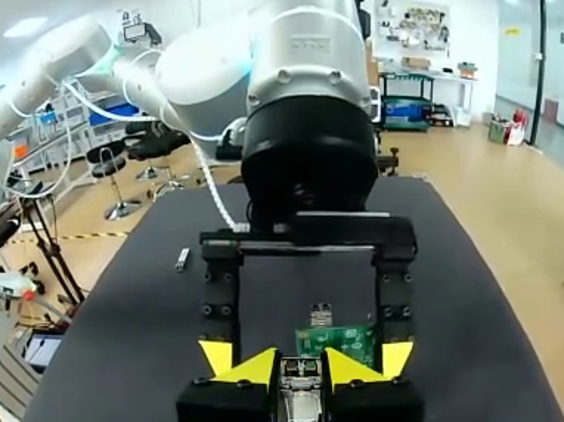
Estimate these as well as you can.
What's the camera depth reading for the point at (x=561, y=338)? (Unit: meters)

Looking through the camera, the point at (x=561, y=338) is about 0.90 m away.

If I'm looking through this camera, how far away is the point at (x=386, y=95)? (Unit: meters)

In this image, the depth of the point at (x=386, y=95) is roughly 3.69 m.

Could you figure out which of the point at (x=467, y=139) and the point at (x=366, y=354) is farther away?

When the point at (x=467, y=139) and the point at (x=366, y=354) are compared by camera distance, the farther is the point at (x=467, y=139).

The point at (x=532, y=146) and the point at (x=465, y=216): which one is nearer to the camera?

Depth-wise, of the point at (x=532, y=146) and the point at (x=465, y=216), the nearer is the point at (x=465, y=216).

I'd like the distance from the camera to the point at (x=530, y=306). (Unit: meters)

The point at (x=530, y=306) is at a depth of 1.11 m.

